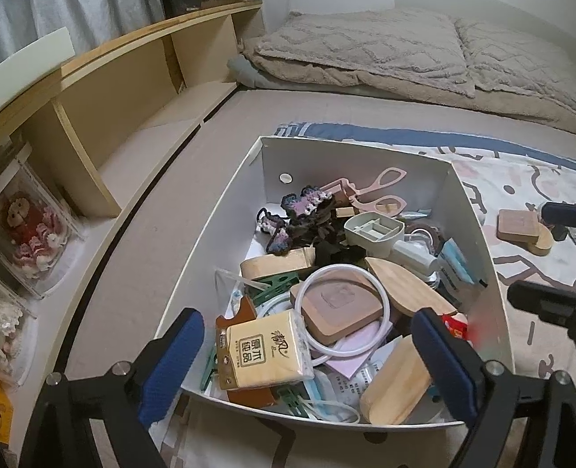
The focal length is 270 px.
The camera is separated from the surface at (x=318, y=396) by 0.212m.
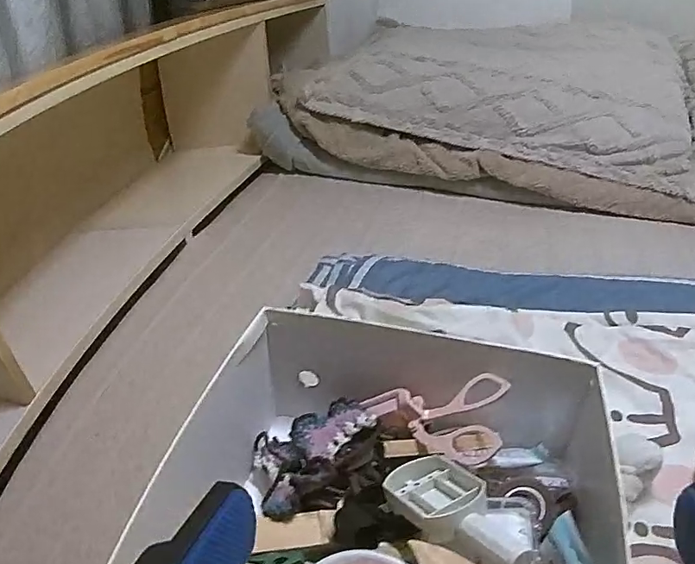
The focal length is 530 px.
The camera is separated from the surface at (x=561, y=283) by 0.595m.
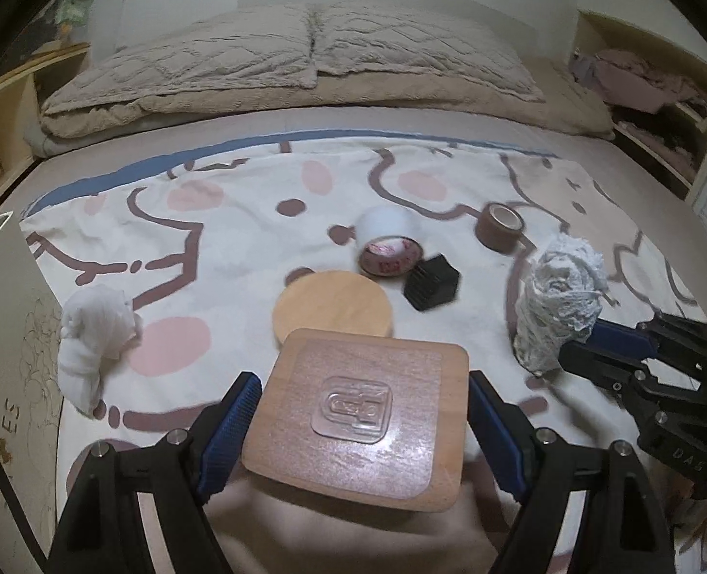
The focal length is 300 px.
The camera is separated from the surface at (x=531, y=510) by 0.043m.
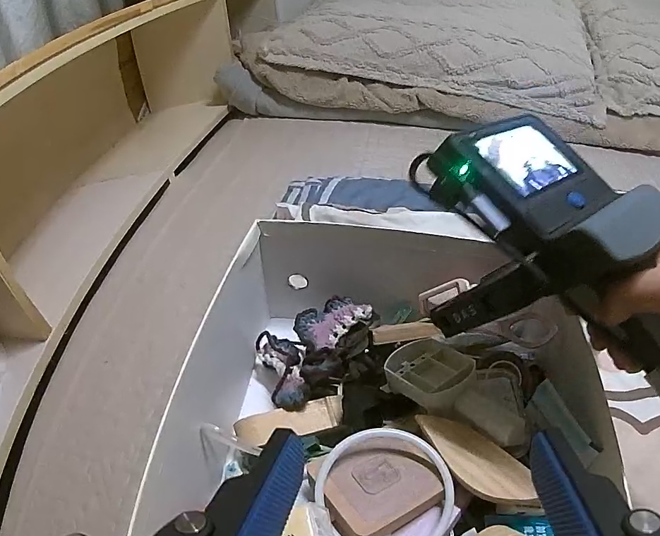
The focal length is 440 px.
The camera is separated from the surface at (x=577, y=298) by 0.175m.
